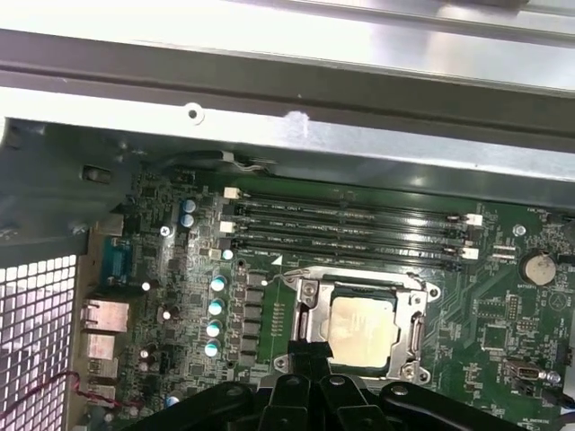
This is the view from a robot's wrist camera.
Q1. Say the depth of the point at (x=301, y=175). Round it.
A1. 22 cm

Q2. Depth estimate for the cpu seen at (x=361, y=329), please. Round it.
A2. 23 cm

Q3. Let me know the depth of the motherboard seen at (x=485, y=314). Round it.
A3. 24 cm

Q4. 40 cm — is the point at (x=559, y=290) closer than that to the camera? Return a boolean.
A4. true

Q5. What's the camera depth reading for the point at (x=193, y=43)? Round it.
A5. 25 cm

Q6. Is the point at (x=428, y=303) farther from the camera than the point at (x=109, y=74), or is it the other way around?
A6. the point at (x=428, y=303)

